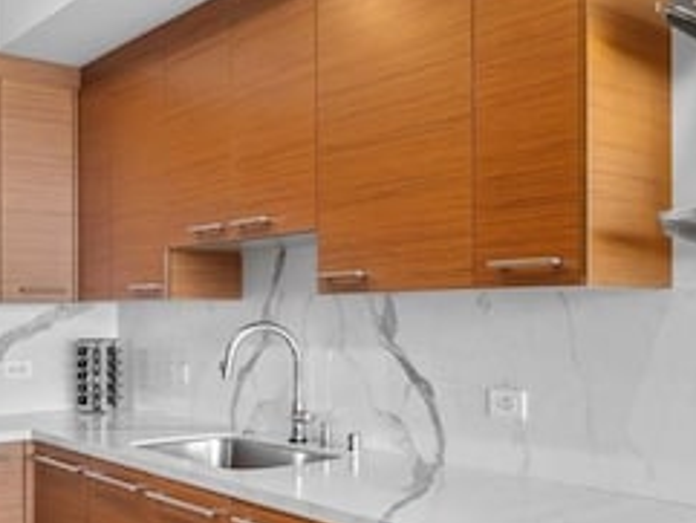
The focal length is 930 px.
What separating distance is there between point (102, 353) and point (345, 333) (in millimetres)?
1525

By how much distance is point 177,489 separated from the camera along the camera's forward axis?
2.57 metres

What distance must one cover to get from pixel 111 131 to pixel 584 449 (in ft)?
7.79

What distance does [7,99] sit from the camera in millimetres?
3871

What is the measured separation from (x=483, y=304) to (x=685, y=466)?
2.35 ft

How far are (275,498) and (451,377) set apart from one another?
2.16 ft

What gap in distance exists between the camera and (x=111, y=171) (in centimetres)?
374

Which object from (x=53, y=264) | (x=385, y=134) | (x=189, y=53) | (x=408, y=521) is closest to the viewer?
(x=408, y=521)

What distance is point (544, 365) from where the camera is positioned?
2298mm

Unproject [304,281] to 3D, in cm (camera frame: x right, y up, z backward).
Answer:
(-14, -7, -314)

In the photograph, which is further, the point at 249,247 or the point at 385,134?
the point at 249,247

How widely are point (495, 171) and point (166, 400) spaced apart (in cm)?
225

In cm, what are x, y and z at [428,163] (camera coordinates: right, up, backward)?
(20, 23, -225)

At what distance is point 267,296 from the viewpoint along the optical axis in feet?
10.9

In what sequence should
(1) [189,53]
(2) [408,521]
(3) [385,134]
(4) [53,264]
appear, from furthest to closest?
(4) [53,264]
(1) [189,53]
(3) [385,134]
(2) [408,521]

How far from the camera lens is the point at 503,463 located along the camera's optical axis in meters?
2.37

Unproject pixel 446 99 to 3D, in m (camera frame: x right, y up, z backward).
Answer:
(0.23, 0.37, -2.20)

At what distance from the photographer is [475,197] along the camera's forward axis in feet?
6.96

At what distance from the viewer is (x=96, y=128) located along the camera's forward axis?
12.7ft

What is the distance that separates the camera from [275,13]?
9.25ft

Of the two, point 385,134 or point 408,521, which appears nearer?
point 408,521

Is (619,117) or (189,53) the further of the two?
(189,53)

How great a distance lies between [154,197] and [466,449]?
1.57 meters
